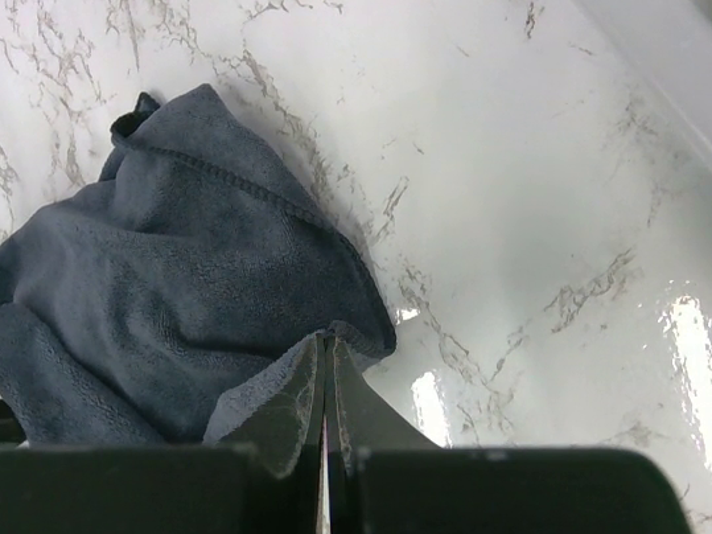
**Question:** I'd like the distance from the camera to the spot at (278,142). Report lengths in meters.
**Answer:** 0.255m

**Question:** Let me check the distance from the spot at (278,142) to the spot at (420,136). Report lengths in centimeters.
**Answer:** 7.4cm

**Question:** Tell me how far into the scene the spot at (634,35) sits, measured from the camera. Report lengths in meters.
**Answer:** 0.098m

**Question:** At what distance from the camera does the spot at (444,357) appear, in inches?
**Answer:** 8.8in

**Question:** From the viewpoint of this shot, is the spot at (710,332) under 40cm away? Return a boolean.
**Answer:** true

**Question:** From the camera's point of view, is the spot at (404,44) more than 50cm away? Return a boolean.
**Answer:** false

